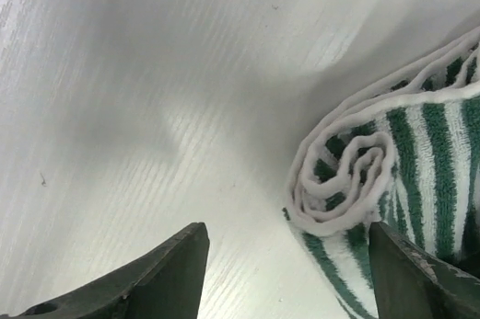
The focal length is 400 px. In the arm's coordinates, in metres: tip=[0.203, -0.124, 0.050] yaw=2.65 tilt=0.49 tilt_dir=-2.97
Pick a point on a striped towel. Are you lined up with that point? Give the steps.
Striped towel: pixel (436, 157)
Spot straight below the gripper: (249, 172)
Gap right in the picture ≈ 0.074 m
Gap up in the picture ≈ 0.010 m
Picture right, in the arm's axes = (cos(yaw), sin(yaw)) = (cos(2.65), sin(2.65)) = (-0.882, 0.472)
Picture up, in the arm's axes = (-sin(yaw), cos(yaw)) = (-0.472, -0.882)
Move = gap right * picture right + gap up * picture up = 0.074 * (-0.882, 0.472) + 0.010 * (-0.472, -0.882) = (-0.070, 0.026) m
Goal = tip + move = (0.203, -0.124) + (-0.070, 0.026) = (0.133, -0.098) m
Length of the move = sqrt((-0.070)^2 + 0.026^2) = 0.075 m
Lined up (within 0.02 m)? 0.075 >= 0.02, so no
